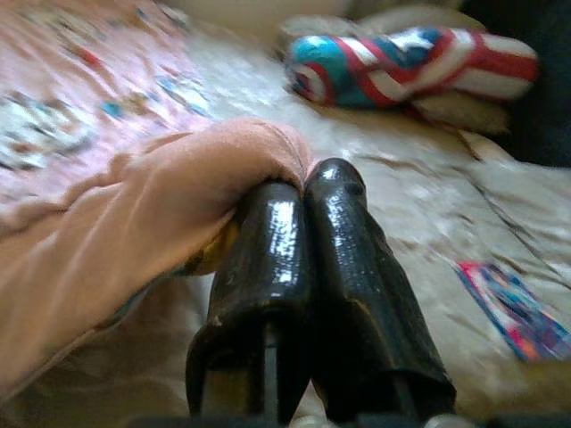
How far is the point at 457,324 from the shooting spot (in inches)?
24.53

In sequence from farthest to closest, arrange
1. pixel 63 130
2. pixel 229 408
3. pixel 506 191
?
pixel 506 191, pixel 63 130, pixel 229 408

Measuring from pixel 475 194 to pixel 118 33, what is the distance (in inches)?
42.42

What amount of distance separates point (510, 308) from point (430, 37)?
86.0cm

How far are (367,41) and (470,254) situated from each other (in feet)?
2.37

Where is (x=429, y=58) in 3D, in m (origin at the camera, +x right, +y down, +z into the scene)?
(0.475, -0.484, 1.129)

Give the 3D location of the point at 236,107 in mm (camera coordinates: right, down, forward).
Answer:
(-115, -268, 935)

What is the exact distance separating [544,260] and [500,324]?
25.9 cm

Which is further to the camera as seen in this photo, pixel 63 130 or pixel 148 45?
pixel 148 45

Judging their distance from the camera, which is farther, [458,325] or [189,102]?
[189,102]

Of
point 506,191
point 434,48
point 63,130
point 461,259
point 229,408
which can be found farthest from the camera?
point 434,48

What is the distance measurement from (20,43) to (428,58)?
1.09 meters

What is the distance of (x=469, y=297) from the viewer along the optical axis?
2.263 feet

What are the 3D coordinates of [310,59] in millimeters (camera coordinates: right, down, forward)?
(86, -443, 1047)

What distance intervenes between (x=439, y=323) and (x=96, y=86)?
0.80 m

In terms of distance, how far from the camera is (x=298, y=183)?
0.08 meters

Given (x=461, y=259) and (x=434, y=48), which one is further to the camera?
(x=434, y=48)

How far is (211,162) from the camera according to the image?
3.23 inches

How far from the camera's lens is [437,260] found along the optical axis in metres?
0.75

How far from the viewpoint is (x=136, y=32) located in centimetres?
101.8

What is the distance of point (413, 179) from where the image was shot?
990 mm

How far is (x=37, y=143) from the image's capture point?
1.793ft

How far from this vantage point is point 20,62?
0.69m
